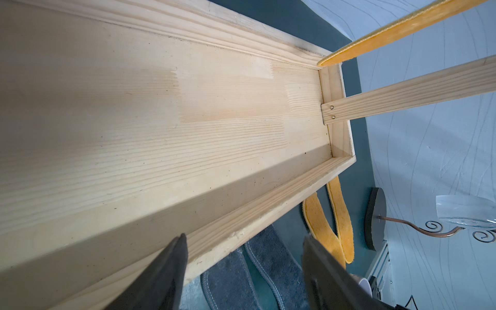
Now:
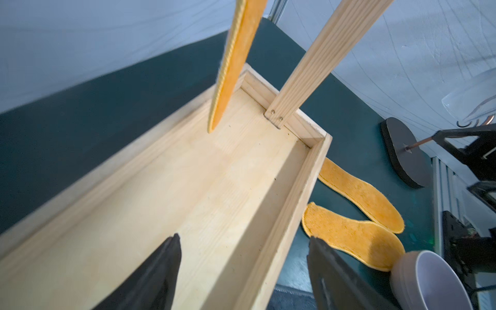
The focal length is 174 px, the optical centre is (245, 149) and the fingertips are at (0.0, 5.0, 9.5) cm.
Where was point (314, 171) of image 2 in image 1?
[331, 174]
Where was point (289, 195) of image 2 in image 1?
[307, 173]
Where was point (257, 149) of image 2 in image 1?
[306, 122]
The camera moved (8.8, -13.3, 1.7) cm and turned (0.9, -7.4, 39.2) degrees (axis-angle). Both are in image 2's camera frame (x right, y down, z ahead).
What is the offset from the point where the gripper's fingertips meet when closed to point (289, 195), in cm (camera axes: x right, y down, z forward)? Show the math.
In image 1: (307, 173)
Lens distortion: small
With the camera's turn undone = (307, 173) rotated by (-0.9, 7.4, -39.2) degrees = (334, 122)
Disparity in y = 122 - 195 = -73 px
Pixels from centre = 122 - 149 = -27 px
Depth = (focal length × move down - pixels from centre × move ahead) / disparity = (174 × (-13.3) - (-27) × 1.7) / (-73) = (-2314.2 - (-45.9)) / (-73) = -2268.3 / (-73) = 31.1 cm
Right of the camera ≈ 7.9 cm
Down from the camera ≈ 7.6 cm
Offset = (right, down, depth) - fingertips = (7.9, 7.6, 31.1) - (0.0, 5.0, 9.5) = (7.9, 2.6, 21.6) cm
Between the fingers? no
